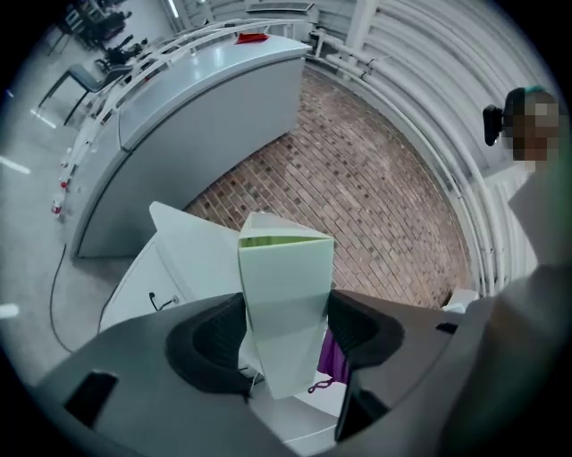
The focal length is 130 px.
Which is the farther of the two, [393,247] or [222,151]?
[393,247]

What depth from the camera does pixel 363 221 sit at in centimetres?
84.2

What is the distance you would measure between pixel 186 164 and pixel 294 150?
27.47 inches

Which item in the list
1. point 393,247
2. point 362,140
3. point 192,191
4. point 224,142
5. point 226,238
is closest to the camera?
point 226,238

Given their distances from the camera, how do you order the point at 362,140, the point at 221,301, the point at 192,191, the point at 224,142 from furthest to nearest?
the point at 362,140 → the point at 192,191 → the point at 224,142 → the point at 221,301

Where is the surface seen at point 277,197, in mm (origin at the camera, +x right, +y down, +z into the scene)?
(-53, -190, 844)

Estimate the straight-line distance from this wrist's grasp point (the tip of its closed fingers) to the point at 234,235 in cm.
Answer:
61.4

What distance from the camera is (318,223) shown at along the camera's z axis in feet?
2.727

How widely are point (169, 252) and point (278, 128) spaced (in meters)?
0.882

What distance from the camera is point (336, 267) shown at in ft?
2.632

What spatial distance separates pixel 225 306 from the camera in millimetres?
66

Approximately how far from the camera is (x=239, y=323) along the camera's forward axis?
0.075m

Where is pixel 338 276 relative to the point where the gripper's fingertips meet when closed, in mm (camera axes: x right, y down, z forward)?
(323, 256, 686)

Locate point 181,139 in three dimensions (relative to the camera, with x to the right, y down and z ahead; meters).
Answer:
(-0.415, -0.352, 0.403)

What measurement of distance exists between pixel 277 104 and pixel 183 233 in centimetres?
75.1

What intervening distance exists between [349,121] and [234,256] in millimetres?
1380

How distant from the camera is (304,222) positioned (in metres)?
0.830

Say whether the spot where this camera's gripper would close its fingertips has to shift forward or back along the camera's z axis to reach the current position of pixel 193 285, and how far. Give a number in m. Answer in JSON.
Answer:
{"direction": "forward", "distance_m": 0.089}

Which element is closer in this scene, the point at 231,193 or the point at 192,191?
the point at 192,191

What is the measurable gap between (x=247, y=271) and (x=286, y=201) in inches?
31.00

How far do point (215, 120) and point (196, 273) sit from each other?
59.6 centimetres

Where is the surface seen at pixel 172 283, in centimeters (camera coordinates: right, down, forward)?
(-17.4, 8.6, 16.2)

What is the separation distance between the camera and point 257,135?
689 mm

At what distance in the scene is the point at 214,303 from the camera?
0.065 m

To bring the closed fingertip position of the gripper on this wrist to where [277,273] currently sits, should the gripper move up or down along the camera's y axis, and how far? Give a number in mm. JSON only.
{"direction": "up", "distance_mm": 24}

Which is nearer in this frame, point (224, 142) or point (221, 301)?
point (221, 301)

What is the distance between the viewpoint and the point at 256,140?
72.4 centimetres
